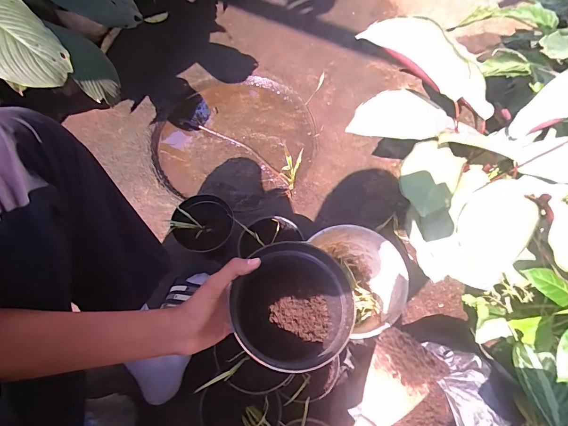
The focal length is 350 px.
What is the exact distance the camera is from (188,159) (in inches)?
36.77

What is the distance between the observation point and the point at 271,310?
0.460 metres

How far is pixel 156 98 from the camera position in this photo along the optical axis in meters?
1.027

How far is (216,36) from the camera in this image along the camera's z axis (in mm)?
1117

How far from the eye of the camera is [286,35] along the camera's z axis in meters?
1.120

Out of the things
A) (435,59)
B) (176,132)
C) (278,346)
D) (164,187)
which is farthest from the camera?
(176,132)

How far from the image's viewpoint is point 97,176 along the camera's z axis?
18.84 inches

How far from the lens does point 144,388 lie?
59.9cm

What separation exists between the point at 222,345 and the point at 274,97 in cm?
72.3

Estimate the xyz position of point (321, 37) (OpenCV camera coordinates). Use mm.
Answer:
(121, -569, 1125)

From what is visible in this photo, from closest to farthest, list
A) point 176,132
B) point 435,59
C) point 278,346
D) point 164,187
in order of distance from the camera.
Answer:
point 278,346 → point 435,59 → point 164,187 → point 176,132

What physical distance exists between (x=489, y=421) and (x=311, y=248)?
40.8 cm

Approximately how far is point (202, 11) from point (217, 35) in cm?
12.9

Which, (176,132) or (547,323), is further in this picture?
(176,132)

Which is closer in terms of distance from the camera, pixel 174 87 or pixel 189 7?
pixel 174 87

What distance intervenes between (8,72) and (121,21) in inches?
12.93

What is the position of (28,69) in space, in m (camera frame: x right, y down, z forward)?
(-0.421, -0.237, 0.570)

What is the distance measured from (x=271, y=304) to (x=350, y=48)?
0.945m

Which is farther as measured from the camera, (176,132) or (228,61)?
(228,61)

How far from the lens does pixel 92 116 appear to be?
0.917 meters

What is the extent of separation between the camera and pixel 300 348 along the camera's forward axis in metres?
0.469

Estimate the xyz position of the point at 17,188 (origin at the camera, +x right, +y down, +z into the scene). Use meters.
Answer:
(-0.282, -0.026, 0.367)

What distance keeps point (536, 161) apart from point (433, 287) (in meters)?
0.335
